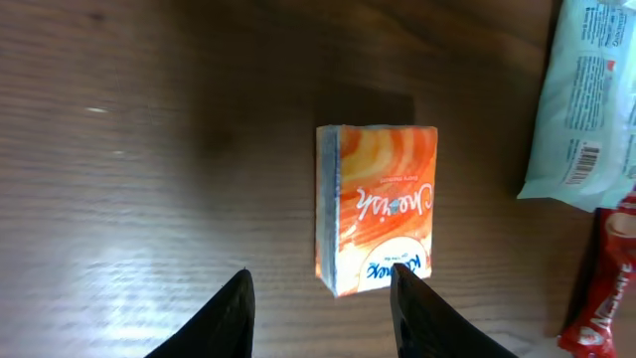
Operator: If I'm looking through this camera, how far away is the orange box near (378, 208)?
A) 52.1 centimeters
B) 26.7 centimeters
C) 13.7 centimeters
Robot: C
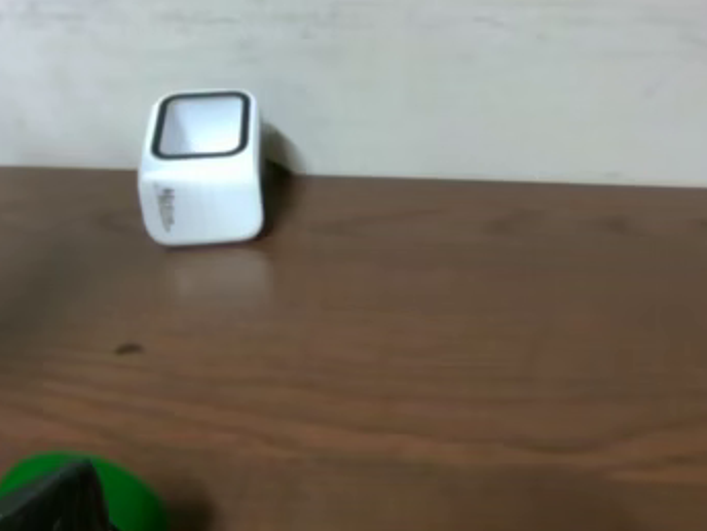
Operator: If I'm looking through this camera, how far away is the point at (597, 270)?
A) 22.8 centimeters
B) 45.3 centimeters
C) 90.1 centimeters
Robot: B
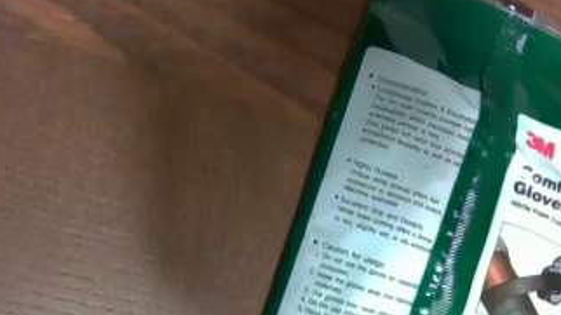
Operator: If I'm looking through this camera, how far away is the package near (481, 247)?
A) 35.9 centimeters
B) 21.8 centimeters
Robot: B
